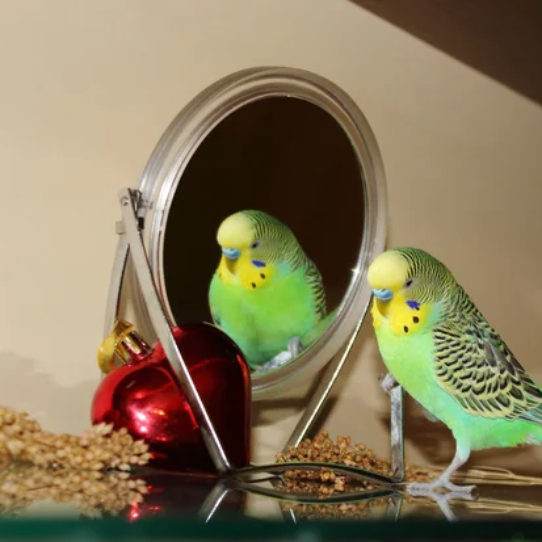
[INFO] estimated 3D distance, the green budgie at (x=475, y=372) to the mirror frame at (x=189, y=143): 0.162 m
[INFO] the mirror frame depth (from camera): 0.643 m
[INFO] the red heart ornament observed depth: 0.603 m
[INFO] the green budgie at (x=475, y=372) camera range: 0.628 m
[INFO] viewer distance to the point at (x=414, y=333): 0.627 m
[INFO] the point at (x=169, y=458) distance from viewpoint: 0.604 m
[INFO] lens-to-point at (x=13, y=40) distance: 0.618 m
